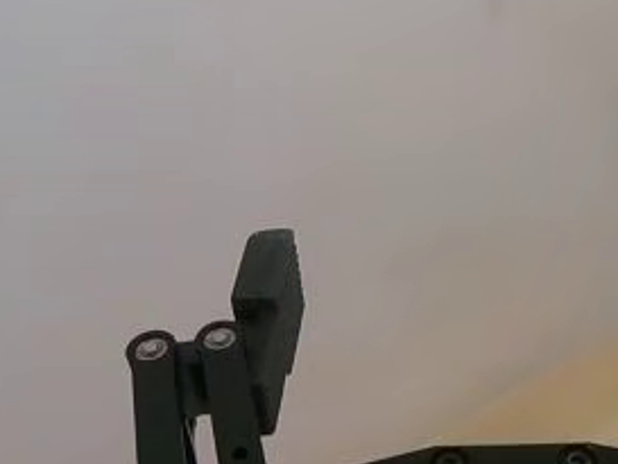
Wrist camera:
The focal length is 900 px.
depth reading for pixel (x=130, y=234):
17 in
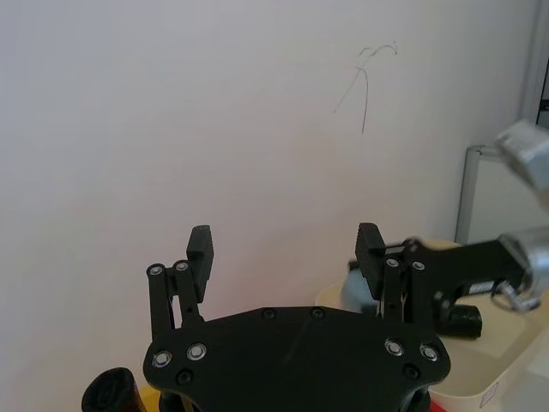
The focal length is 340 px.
depth reading for pixel (x=78, y=73):
13 in
